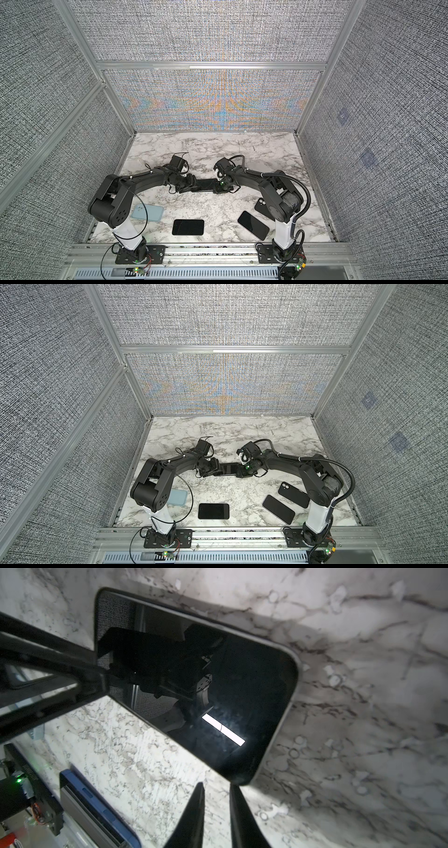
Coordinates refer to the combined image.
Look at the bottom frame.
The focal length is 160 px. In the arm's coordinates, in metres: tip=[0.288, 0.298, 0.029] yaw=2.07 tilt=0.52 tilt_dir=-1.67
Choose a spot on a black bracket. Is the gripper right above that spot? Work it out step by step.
Black bracket: at (46, 801)
Spot straight below the gripper: (223, 779)
Error right in the picture: about -0.322 m
Error up in the picture: about -0.134 m
Picture right, in the arm's axes = (cos(yaw), sin(yaw)) = (cos(2.07), sin(2.07)) = (-0.479, 0.878)
Picture up, in the arm's axes = (-sin(yaw), cos(yaw)) = (-0.878, -0.479)
Move = error right * picture right + error up * picture up = -0.322 * (-0.479, 0.878) + (-0.134) * (-0.878, -0.479) = (0.272, -0.219) m
Target = tip + move = (0.288, 0.298) + (0.272, -0.219) = (0.560, 0.079) m
Distance to move = sqrt(0.272^2 + (-0.219)^2) = 0.349 m
Lined up (within 0.02 m)? 0.349 >= 0.02, so no
